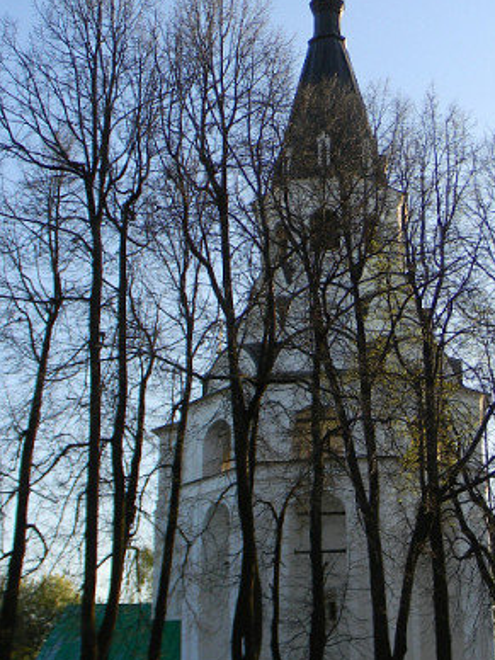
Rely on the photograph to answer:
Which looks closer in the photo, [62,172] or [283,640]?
[62,172]

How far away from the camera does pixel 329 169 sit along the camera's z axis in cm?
1888

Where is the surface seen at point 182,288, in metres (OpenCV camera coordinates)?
(-1.28, -0.83, 20.27)

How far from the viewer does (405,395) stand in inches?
714

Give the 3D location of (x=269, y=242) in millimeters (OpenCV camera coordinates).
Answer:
(430, -1638, 18738)

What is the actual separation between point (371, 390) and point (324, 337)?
1.36 metres

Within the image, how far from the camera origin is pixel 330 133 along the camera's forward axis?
1915 cm

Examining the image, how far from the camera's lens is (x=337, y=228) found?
19071 millimetres

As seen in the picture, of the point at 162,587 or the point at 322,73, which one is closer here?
the point at 162,587

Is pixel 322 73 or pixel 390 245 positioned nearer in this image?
pixel 390 245

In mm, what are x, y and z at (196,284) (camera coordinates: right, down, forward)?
(-1002, -897, 20137)

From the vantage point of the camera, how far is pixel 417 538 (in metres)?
18.4

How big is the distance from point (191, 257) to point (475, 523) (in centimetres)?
963

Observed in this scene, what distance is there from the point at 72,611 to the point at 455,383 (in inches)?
650

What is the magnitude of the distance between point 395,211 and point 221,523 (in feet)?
45.6

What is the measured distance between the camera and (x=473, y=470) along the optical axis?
20.6m

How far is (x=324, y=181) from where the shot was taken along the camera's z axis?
741 inches

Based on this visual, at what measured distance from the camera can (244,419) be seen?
18.5 metres

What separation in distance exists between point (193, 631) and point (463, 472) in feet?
50.3

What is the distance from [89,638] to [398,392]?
22.8 feet

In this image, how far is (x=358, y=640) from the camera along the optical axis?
25512 millimetres
